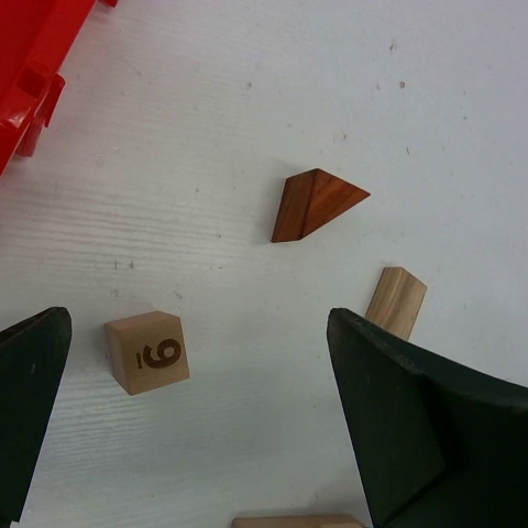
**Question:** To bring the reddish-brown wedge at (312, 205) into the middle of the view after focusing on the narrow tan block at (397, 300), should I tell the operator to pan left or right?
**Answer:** left

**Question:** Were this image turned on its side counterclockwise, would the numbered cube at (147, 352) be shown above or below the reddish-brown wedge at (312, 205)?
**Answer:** below

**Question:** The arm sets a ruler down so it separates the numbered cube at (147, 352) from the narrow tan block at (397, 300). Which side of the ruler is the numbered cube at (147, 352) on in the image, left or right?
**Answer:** left

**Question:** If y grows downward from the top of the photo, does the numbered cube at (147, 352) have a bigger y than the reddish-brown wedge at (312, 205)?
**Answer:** yes

